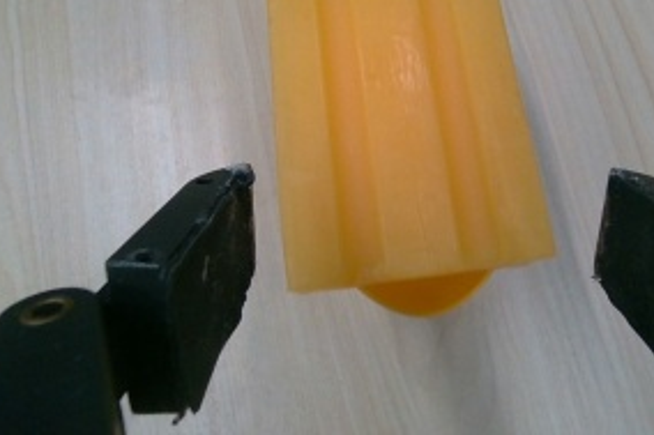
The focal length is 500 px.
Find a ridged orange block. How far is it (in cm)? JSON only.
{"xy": [413, 205], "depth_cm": 13.3}
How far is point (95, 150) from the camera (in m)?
0.226
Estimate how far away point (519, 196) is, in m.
0.135
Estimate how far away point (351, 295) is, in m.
0.210
